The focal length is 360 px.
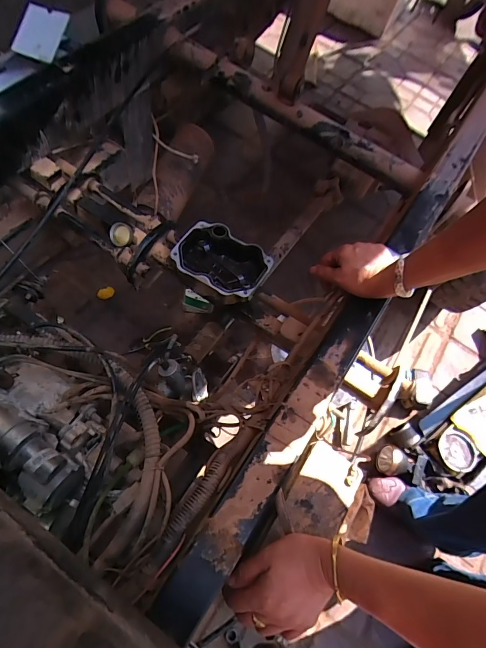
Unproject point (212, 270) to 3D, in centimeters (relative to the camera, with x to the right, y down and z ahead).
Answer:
(-5.6, -9.3, 64.8)

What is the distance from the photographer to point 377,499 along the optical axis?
92.9 centimetres

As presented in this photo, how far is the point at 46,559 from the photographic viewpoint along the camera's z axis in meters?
0.16

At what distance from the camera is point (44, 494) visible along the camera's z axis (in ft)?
1.37

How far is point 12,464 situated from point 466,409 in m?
1.13

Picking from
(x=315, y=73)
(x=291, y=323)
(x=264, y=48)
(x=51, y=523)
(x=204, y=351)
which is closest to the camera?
(x=51, y=523)

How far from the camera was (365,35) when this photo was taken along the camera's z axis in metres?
2.19

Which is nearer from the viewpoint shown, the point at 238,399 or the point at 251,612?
the point at 251,612

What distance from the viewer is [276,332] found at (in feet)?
2.03

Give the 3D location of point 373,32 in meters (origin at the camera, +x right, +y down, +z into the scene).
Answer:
(0.739, -1.660, 2.235)

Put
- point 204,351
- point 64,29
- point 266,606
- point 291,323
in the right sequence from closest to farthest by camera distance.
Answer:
1. point 266,606
2. point 291,323
3. point 204,351
4. point 64,29

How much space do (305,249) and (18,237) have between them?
83.7 centimetres

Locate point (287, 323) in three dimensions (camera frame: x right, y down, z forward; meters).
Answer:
(0.072, 0.001, 0.600)

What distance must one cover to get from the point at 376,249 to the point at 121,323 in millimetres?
747

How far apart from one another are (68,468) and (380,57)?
2534 millimetres

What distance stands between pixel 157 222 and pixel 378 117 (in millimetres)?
838

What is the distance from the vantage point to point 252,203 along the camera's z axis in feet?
4.56

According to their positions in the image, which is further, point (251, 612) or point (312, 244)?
point (312, 244)

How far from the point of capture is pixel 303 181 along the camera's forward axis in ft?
4.89

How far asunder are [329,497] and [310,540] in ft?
0.24

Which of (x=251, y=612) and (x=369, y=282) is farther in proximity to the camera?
(x=369, y=282)

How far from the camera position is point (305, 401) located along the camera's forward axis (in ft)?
1.43

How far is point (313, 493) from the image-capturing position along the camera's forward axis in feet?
1.40
